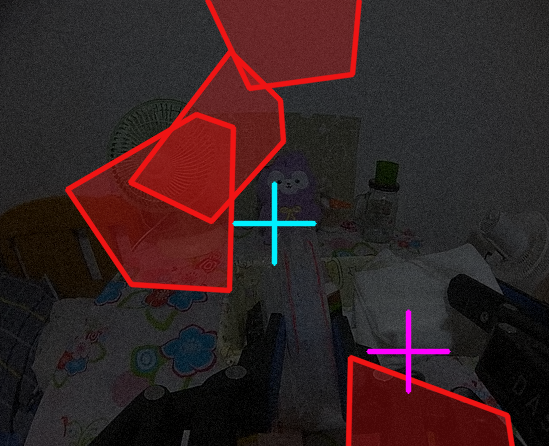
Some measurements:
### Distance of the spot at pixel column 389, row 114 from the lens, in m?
0.625m

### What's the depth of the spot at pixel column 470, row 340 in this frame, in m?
0.110m

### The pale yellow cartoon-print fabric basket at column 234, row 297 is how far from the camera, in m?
0.300m

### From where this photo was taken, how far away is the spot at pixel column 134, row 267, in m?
0.520m

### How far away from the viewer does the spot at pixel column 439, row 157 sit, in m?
0.664m

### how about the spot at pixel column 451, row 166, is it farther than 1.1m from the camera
no

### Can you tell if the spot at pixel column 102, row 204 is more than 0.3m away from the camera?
yes

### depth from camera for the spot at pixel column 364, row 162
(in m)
0.678m

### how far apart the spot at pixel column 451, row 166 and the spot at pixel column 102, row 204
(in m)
1.026m

